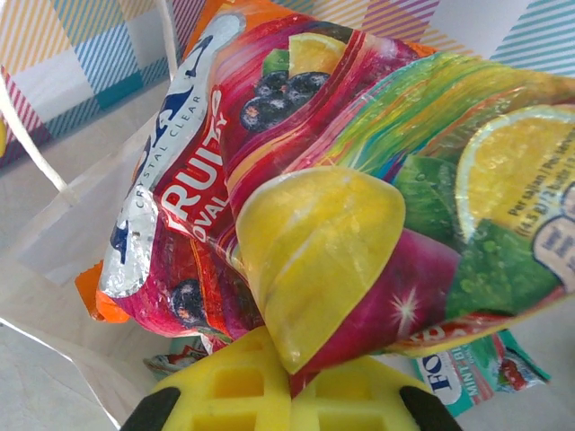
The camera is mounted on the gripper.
How far away does pixel (187, 130) sit from the point where this was shot? Round it.
Answer: Somewhere near 10 cm.
How far away does pixel (166, 86) sit from the point where this was shot? Round it.
Answer: Somewhere near 57 cm.
How far away does pixel (508, 108) sit from the point where this was shot? Round it.
Answer: Somewhere near 6 cm.
How far away does pixel (438, 75) sit from the point where this was shot? Round it.
Answer: Somewhere near 7 cm.
How far away does pixel (131, 228) sit from the point where this was shot? Round it.
Answer: Somewhere near 10 cm.
How far away does pixel (93, 106) sit from the point where this was shot? Round it.
Answer: Somewhere near 57 cm.
Along the viewing direction, how far away is pixel (548, 362)? Round it.
Answer: Close to 43 cm.
